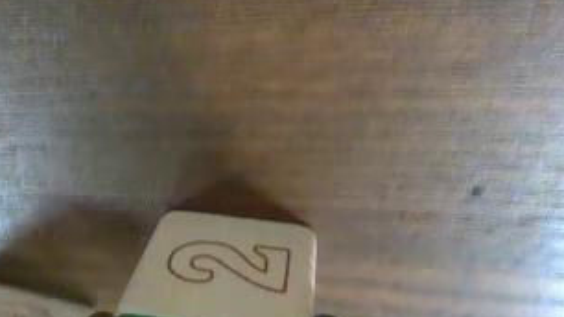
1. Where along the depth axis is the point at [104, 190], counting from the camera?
About 11.5 cm from the camera.
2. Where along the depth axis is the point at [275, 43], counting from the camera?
About 9.9 cm from the camera.
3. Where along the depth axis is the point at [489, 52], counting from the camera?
About 9.8 cm from the camera.
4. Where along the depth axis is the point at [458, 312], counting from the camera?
About 12.0 cm from the camera.
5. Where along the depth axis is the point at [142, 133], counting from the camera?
About 10.9 cm from the camera.
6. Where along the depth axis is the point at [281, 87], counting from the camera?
About 10.3 cm from the camera.
